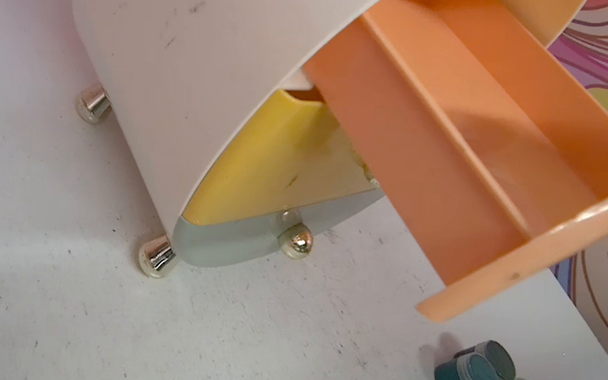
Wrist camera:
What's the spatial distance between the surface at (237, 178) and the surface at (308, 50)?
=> 6.0 cm.
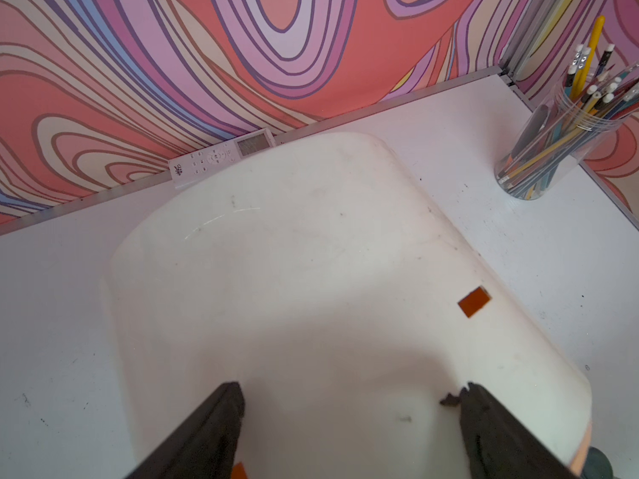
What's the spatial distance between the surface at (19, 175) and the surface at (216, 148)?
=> 23.4 cm.
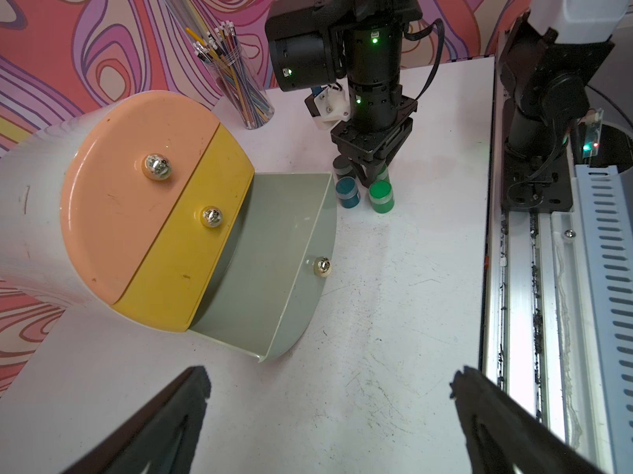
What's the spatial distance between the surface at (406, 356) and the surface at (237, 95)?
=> 57.5 cm.
